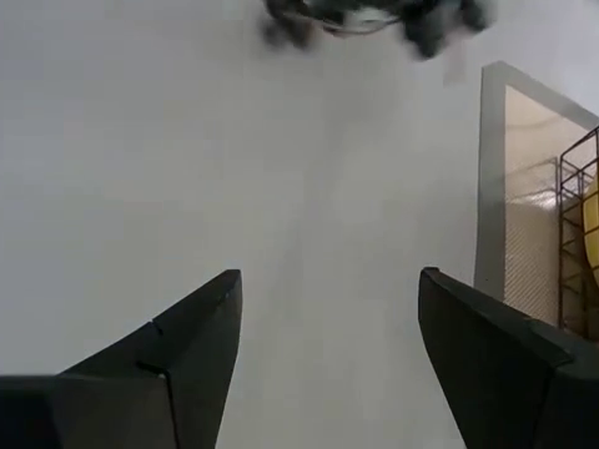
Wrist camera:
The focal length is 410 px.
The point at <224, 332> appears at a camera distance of 3.4 inches.
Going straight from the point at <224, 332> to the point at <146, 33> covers 8.1 inches.
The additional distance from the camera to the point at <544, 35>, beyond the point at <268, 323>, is 7.5 inches.
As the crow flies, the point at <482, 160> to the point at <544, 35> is 7.8 inches.
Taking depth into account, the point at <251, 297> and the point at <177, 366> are 5.5 inches apart.
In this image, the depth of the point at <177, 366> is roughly 2.5 inches.
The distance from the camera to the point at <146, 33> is 8.9 inches.
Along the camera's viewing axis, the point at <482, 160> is 11.7 inches out.
